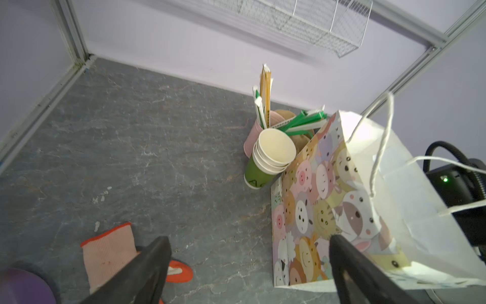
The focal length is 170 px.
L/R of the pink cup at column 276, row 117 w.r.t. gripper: Right.
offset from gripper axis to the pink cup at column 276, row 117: 0.089 meters to the right, 0.056 meters down.
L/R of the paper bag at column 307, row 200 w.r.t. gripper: Right.
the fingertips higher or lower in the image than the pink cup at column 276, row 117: Lower.
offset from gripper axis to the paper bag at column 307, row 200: 0.106 meters to the right, 0.112 meters down.
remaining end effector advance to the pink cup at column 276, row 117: 0.412 meters.
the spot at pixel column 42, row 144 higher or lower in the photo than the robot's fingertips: Higher.
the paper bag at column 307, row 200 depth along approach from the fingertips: 0.158 meters.
